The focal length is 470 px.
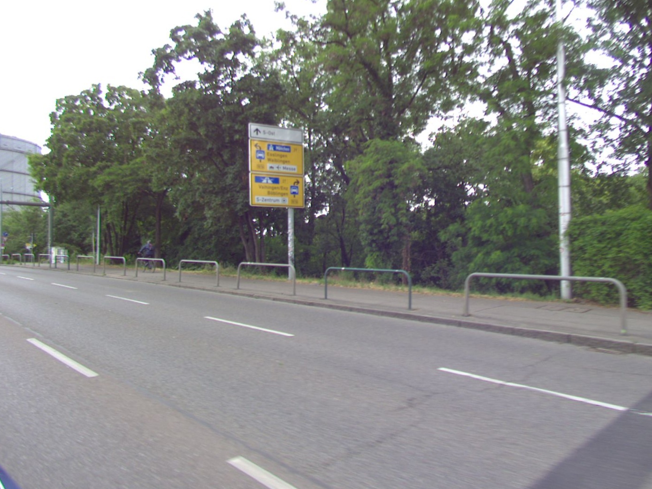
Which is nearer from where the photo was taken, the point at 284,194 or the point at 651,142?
the point at 651,142

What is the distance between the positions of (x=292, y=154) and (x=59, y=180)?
1835 centimetres

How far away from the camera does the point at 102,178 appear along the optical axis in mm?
28708

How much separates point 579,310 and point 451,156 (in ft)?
63.3

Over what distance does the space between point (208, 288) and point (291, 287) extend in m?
2.97

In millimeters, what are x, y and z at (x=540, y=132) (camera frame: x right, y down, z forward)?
(5726, -2901, 12005)

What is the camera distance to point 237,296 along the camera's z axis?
1488cm

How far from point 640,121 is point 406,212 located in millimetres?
7755

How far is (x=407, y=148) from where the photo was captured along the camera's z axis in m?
16.5

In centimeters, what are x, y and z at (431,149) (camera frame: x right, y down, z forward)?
(588, -511, 2553)

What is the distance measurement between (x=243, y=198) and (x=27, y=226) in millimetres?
61002

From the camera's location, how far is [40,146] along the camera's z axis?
34.7 metres

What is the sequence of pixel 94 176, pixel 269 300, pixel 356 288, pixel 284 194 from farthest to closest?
pixel 94 176
pixel 284 194
pixel 356 288
pixel 269 300

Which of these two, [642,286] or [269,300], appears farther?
[269,300]

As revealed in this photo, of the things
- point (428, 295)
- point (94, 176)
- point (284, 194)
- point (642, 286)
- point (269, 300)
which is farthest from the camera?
point (94, 176)

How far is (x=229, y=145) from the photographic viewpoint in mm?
22128

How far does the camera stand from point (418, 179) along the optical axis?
15.5m

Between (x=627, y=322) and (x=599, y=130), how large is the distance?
10731 millimetres

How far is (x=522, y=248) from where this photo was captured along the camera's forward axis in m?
13.5

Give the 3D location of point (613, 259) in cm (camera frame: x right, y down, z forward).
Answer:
(705, 35, 1095)

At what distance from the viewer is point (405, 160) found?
1557cm

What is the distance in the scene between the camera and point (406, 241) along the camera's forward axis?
672 inches
